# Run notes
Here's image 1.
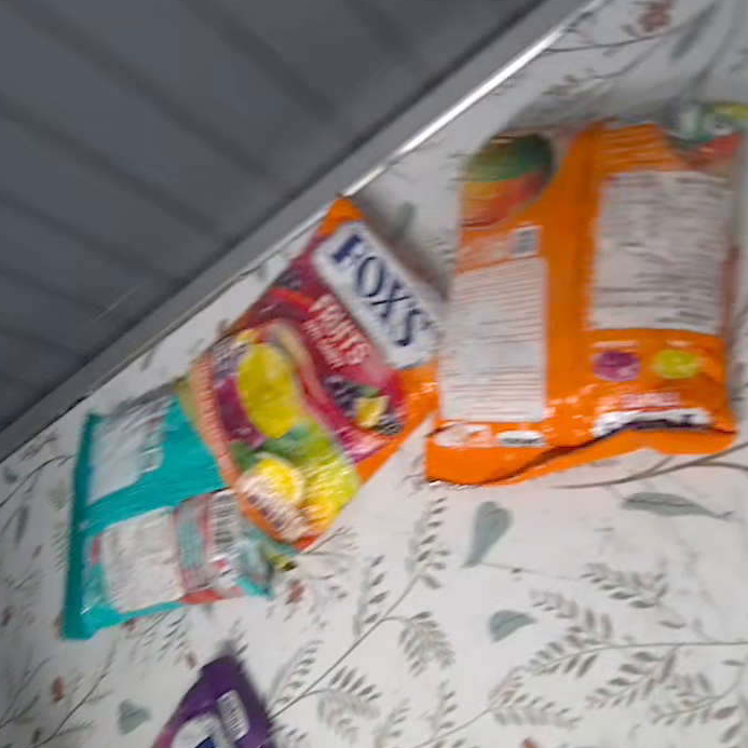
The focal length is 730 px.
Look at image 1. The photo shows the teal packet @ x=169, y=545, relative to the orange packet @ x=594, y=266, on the left.
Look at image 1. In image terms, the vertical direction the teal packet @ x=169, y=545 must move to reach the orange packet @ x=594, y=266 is up.
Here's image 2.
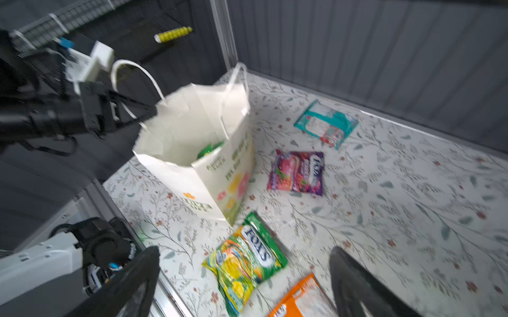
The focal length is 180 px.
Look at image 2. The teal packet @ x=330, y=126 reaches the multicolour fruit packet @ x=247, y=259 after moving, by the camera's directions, 10.1 inches left, 11.7 inches down and 5.9 inches back.
